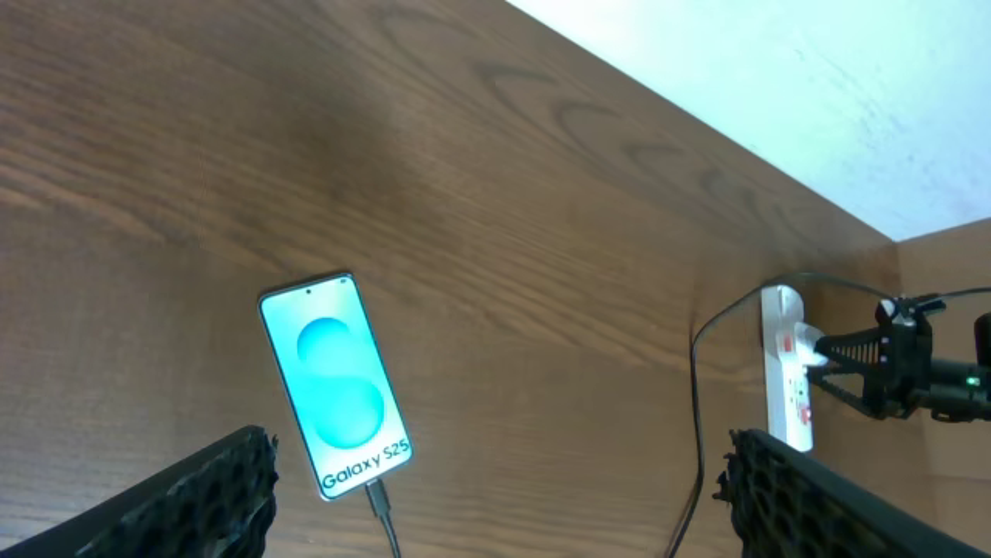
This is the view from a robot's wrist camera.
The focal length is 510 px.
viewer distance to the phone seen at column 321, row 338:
35.5cm
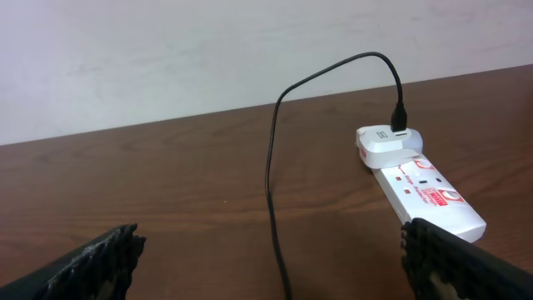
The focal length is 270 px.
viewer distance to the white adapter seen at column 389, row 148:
31.6cm
